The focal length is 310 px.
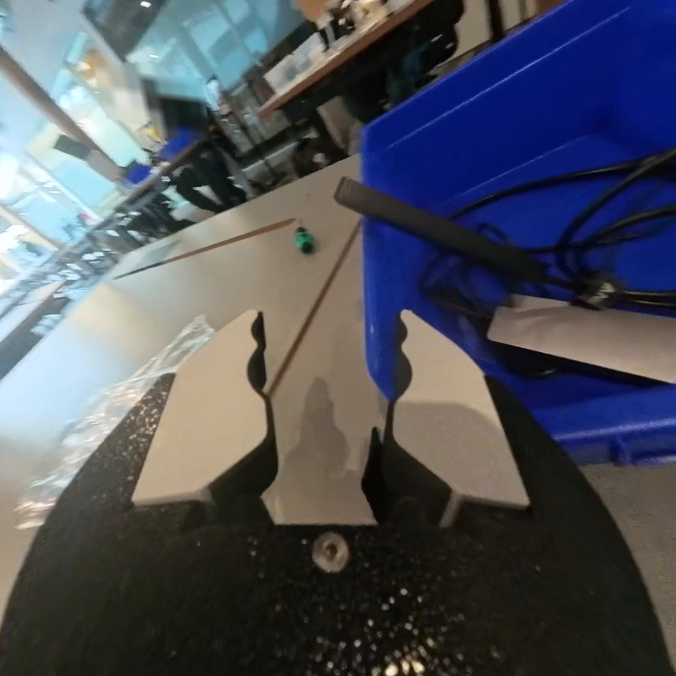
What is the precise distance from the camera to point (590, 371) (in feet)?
0.533

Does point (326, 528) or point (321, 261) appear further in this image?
point (321, 261)

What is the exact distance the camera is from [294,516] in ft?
0.671

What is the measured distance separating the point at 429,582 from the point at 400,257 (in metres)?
0.200

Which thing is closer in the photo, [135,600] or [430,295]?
[135,600]

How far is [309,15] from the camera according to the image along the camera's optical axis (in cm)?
137.5

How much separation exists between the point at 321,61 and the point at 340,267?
179.7 cm

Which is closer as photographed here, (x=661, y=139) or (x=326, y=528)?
(x=326, y=528)

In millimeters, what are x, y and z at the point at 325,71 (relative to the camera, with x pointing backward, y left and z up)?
(-1404, 62, 1213)

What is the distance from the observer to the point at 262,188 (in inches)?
140.50

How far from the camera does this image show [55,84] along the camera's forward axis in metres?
4.583

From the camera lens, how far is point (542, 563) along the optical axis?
0.176ft

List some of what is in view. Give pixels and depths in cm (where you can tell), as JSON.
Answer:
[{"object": "long black hub", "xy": [438, 228], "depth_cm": 15.4}, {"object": "grey counter", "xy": [197, 312], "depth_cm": 48.8}, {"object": "black USB cables", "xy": [559, 204]}]

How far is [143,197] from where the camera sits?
278.8 centimetres

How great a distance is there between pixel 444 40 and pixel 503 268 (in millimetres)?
2335

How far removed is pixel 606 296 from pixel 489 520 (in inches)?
6.28

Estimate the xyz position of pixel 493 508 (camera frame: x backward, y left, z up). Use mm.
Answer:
(-61, -29, -32)

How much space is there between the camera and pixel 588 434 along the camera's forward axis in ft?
0.339
